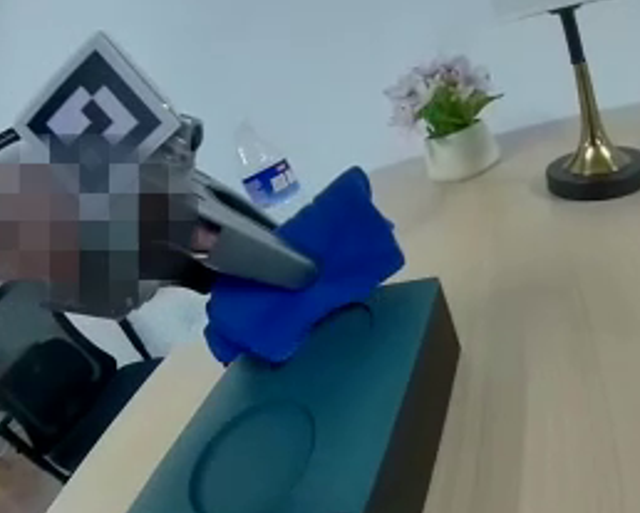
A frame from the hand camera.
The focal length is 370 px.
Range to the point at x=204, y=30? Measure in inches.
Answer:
Approximately 37.6 inches.
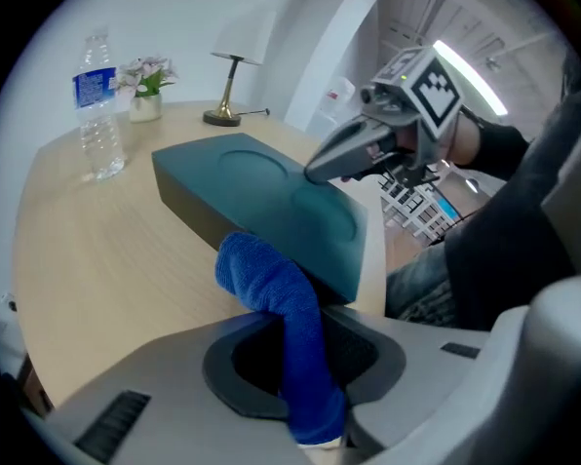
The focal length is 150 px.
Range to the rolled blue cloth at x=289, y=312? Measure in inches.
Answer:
Approximately 3.5 inches.
